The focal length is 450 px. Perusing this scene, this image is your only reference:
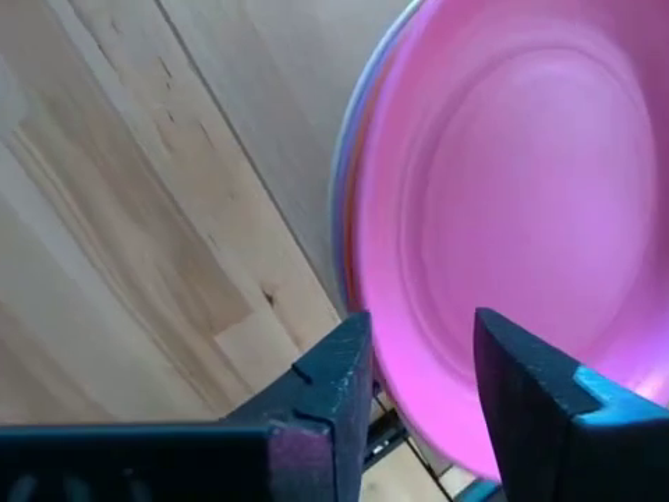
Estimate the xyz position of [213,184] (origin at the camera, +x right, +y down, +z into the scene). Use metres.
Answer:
(-0.079, -0.044, 0.310)

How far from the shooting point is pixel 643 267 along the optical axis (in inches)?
7.79

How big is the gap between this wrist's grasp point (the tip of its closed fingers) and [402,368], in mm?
39

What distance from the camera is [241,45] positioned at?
0.16 metres

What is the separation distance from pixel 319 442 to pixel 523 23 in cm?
15.8

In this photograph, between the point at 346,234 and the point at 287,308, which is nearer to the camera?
the point at 346,234

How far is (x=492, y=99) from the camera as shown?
0.518ft

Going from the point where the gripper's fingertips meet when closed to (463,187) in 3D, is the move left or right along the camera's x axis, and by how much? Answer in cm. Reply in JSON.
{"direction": "right", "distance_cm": 2.5}

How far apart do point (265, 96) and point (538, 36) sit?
102 mm

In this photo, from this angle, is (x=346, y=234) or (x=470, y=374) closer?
(x=346, y=234)

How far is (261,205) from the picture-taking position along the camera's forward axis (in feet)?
1.06

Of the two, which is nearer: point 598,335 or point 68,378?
point 598,335

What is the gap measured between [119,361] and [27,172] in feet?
0.43

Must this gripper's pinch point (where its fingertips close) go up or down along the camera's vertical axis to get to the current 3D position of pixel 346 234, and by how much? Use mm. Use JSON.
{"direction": "up", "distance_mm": 24}

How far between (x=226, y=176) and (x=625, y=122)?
0.774 feet

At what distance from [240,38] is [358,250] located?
0.09 metres

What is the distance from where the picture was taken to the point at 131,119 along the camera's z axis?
28.7 cm

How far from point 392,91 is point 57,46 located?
0.23 m

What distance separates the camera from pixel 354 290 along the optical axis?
13.2 centimetres

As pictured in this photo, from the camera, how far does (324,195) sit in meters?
0.18

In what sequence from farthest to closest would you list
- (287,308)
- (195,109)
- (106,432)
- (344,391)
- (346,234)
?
(287,308)
(195,109)
(346,234)
(344,391)
(106,432)

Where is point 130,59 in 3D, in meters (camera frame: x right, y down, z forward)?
(-0.120, -0.114, 0.280)

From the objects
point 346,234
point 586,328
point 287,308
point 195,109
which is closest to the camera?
point 346,234

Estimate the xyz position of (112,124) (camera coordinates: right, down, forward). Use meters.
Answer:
(-0.132, -0.076, 0.285)

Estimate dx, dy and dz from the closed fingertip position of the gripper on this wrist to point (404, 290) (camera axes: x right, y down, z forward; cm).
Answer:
(0.1, -0.5, 4.3)

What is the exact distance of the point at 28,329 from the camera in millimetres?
297

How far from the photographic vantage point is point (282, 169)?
172 millimetres
